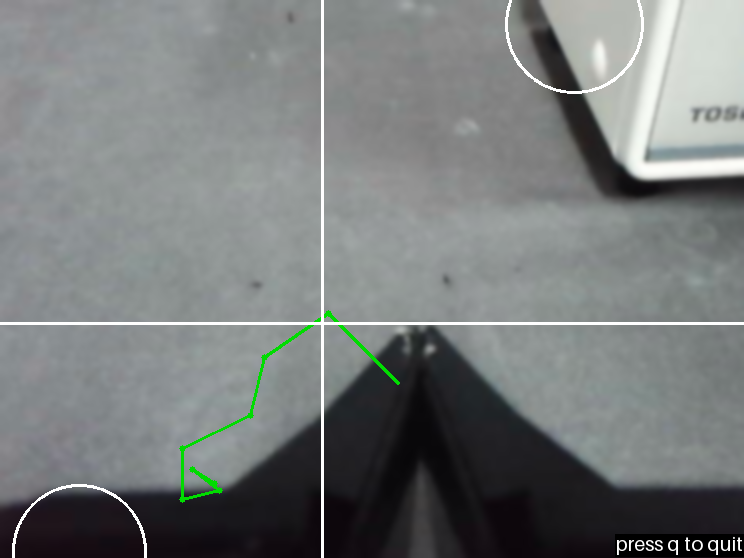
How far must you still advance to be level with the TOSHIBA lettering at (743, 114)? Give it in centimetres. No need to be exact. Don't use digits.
Sixteen centimetres

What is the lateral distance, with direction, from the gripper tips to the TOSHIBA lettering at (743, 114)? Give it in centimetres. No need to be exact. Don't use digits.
Twelve centimetres right

